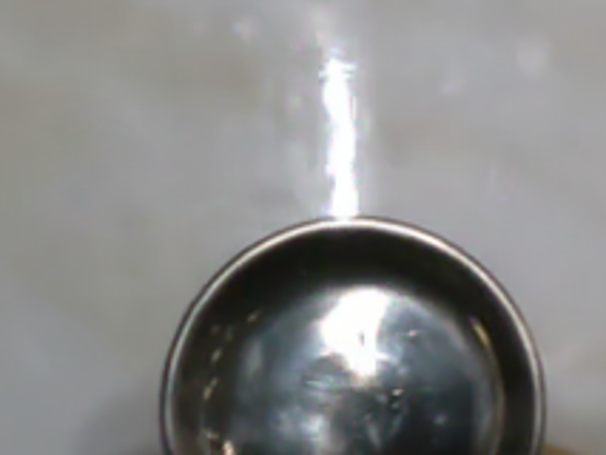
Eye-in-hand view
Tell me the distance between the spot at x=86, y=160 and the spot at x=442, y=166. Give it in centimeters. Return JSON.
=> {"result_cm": 7.6}
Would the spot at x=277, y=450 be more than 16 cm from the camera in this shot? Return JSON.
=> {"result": true}
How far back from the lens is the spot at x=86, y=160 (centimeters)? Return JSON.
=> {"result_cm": 27.6}
